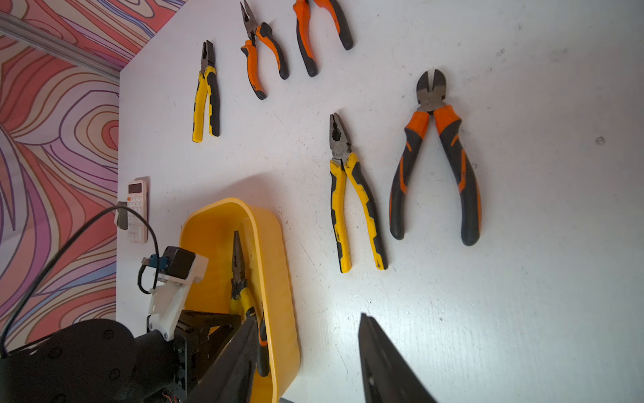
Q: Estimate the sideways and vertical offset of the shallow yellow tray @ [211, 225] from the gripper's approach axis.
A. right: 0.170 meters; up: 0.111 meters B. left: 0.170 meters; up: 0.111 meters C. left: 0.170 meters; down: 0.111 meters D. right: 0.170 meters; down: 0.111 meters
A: C.
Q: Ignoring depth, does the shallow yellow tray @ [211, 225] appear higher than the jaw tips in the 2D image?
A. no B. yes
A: B.
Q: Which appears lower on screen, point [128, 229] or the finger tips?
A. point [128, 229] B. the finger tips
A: B.
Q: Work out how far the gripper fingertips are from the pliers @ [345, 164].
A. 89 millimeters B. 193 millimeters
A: B.
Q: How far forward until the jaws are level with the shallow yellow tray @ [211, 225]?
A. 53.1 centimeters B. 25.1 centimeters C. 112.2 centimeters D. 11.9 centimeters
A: B.
